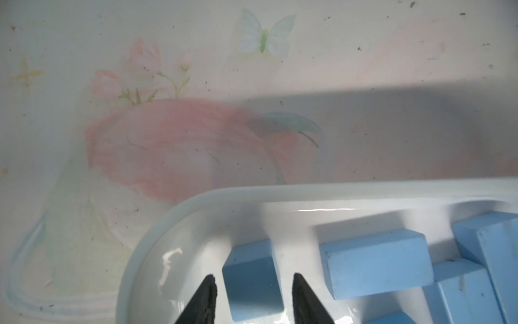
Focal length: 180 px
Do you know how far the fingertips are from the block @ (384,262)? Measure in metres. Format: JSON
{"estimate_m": 0.082}
